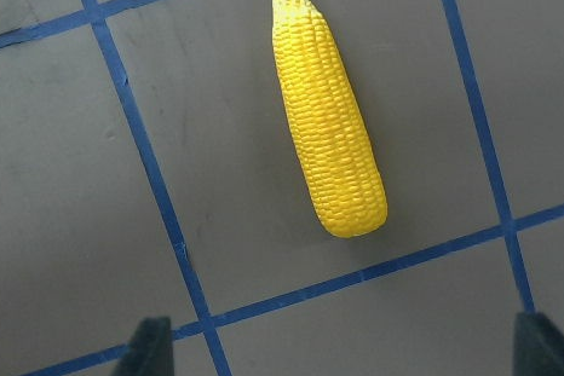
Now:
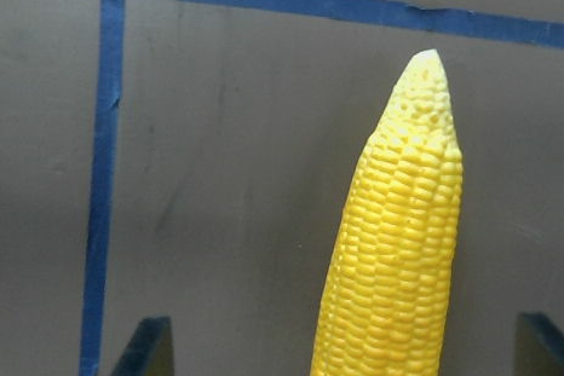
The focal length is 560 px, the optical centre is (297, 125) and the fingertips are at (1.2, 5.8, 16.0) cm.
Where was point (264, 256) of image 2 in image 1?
[250, 130]
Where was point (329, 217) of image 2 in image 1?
[274, 89]
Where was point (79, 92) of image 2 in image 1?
[102, 85]
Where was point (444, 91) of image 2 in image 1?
out of view
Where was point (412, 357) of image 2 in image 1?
[344, 125]
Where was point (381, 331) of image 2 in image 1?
[322, 118]
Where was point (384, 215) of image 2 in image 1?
[295, 59]
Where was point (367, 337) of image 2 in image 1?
[317, 125]
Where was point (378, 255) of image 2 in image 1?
[302, 81]
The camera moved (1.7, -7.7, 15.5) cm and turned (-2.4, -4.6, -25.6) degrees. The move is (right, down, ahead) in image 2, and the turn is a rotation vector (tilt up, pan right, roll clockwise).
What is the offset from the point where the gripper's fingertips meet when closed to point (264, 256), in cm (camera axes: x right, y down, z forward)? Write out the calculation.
Same point in image 1: (250, 130)
Lens distortion: small
Without the rotation = (250, 130) rotated by (2.4, 4.6, 25.6) degrees = (301, 96)
Parallax in y = 96 - 256 = -160 px
Pixels from centre = 96 - 125 = -29 px
Depth = (focal length * move down - pixels from centre * move ahead) / parallax = (560 * (-7.7) - (-29) * 15.5) / (-160) = (-4312 - (-449.5)) / (-160) = -3862.5 / (-160) = 24.1 cm
Right of the camera = (x - centre x) * depth / focal length = (264 - 297) * 24.1 / 560 = -1.4 cm
Down from the camera = (y - centre y) * depth / focal length = (256 - 125) * 24.1 / 560 = 5.6 cm
From the fingertips = (right, down, depth) - fingertips = (-1.4, 5.6, 24.1) - (1.2, 5.8, 16.0) = (-2.6, -0.2, 8.1) cm
Would closing now pinch that exact spot? no
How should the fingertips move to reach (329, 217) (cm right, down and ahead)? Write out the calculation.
Same point in image 1: (274, 89)
Lens distortion: small
Without the rotation = (274, 89) rotated by (2.4, 4.6, 25.6) degrees = (341, 70)
Parallax in y = 70 - 217 = -147 px
Pixels from centre = 70 - 125 = -55 px
Depth = (focal length * move down - pixels from centre * move ahead) / parallax = (560 * (-7.7) - (-55) * 15.5) / (-147) = (-4312 - (-852.5)) / (-147) = -3459.5 / (-147) = 23.5 cm
Right of the camera = (x - centre x) * depth / focal length = (329 - 297) * 23.5 / 560 = 1.3 cm
Down from the camera = (y - centre y) * depth / focal length = (217 - 125) * 23.5 / 560 = 3.9 cm
From the fingertips = (right, down, depth) - fingertips = (1.3, 3.9, 23.5) - (1.2, 5.8, 16.0) = (0.1, -1.9, 7.5) cm
Would closing now pinch that exact spot? no
